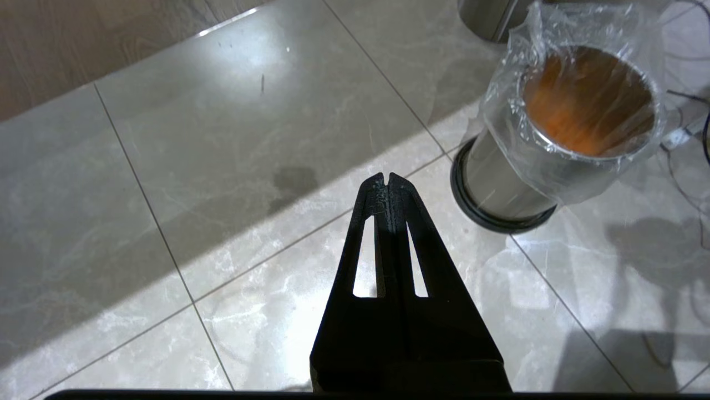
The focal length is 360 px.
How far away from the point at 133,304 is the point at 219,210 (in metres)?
0.238

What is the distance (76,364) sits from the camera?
25.98 inches

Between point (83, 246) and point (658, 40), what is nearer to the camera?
point (658, 40)

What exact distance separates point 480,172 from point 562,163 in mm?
209

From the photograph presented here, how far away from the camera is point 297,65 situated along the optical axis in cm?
90.9

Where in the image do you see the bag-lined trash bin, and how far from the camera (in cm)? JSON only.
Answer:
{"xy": [577, 116], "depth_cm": 62.1}

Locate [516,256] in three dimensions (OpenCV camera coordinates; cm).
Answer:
(32.9, 10.5, 73.6)

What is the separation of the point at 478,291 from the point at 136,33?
1.058 meters

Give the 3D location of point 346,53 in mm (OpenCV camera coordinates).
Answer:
(-20, -385, 925)

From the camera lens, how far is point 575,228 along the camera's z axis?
0.758 meters

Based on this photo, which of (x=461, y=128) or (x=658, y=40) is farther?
(x=461, y=128)

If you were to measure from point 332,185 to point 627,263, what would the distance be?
0.628 metres

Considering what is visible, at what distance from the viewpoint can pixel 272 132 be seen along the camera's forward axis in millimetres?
836

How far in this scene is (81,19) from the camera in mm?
972

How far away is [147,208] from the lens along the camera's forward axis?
30.14 inches

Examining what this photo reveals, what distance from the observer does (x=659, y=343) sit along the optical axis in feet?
2.234

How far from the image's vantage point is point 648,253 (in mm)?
741

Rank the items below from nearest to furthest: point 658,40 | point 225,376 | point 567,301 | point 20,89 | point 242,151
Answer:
1. point 658,40
2. point 225,376
3. point 567,301
4. point 242,151
5. point 20,89
